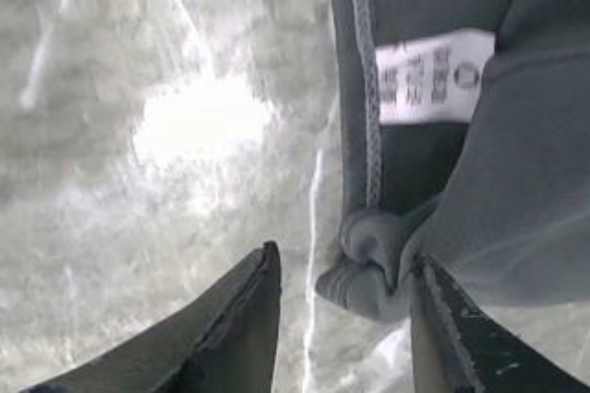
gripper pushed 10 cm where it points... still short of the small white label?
no
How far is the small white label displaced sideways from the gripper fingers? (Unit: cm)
right: 2.1
